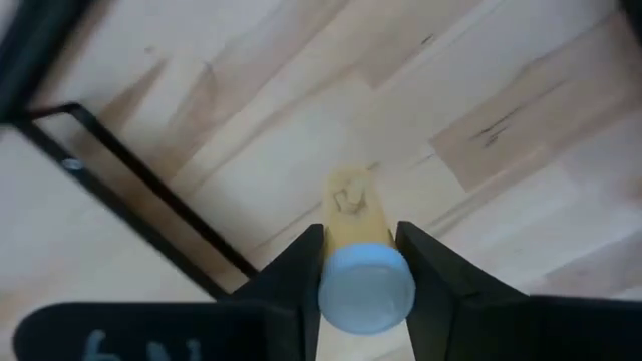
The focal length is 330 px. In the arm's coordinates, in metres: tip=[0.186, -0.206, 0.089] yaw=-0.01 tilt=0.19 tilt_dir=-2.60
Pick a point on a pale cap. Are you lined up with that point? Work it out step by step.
Pale cap: at (366, 287)
Going straight down, the gripper lands at: (354, 236)
Error right in the picture ≈ 0.006 m
Error up in the picture ≈ 0.007 m (measured in the arm's xy plane; from this camera angle, the point appears below the landing spot)
Picture right, in the arm's axes = (cos(yaw), sin(yaw)) = (cos(-0.01), sin(-0.01)) = (1.000, -0.010)
Picture up, in the arm's axes = (-sin(yaw), cos(yaw)) = (0.010, 1.000)
Move = error right × picture right + error up × picture up = 0.006 × (1.000, -0.010) + 0.007 × (0.010, 1.000) = (0.006, 0.007) m
New position = tip + move = (0.186, -0.206) + (0.006, 0.007) = (0.192, -0.199) m
Distance to move = √(0.006² + 0.007²) = 0.009 m
Lined up (within 0.02 m)? 0.009 < 0.02, so yes
